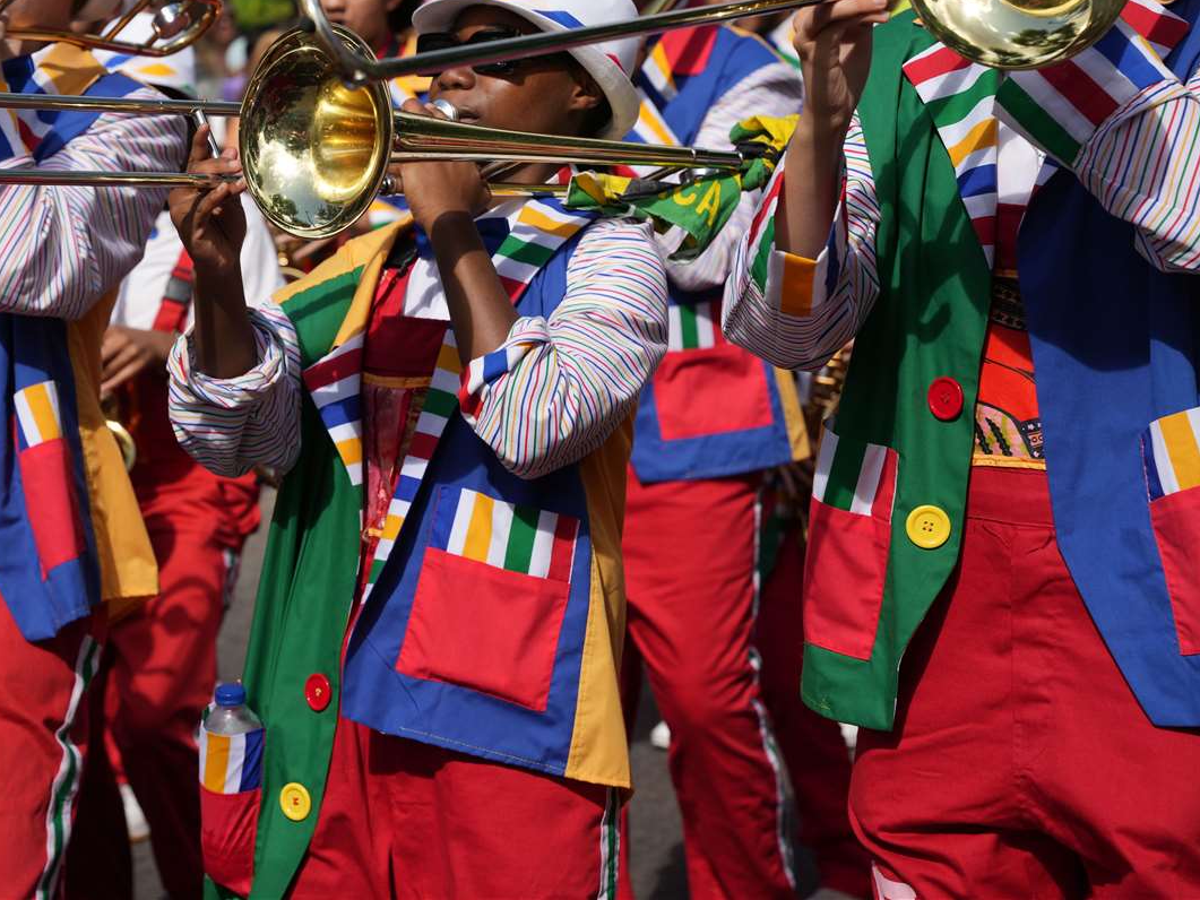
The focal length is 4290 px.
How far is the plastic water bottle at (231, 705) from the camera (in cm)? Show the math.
Edge pixels: (201, 725), (263, 725)
Real span ~ 8.7 cm
Span in the image = 263 - 201 = 62 px
Distance = focal length * real span / span in the image = 4290 * 8.7 / 62 = 602.0 cm
